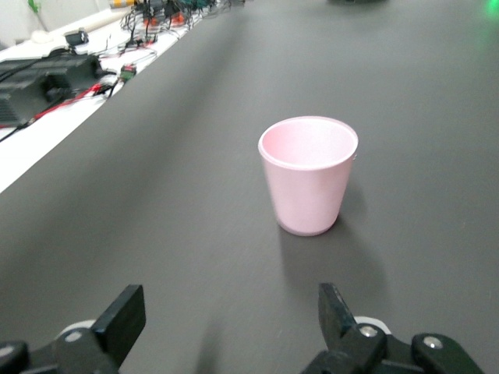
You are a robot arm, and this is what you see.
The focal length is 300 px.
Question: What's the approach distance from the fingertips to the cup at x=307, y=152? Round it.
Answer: 12 centimeters

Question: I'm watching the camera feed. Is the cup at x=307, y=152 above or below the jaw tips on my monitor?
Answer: above

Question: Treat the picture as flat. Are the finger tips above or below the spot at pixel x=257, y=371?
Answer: above

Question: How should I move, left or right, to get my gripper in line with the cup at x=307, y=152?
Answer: right

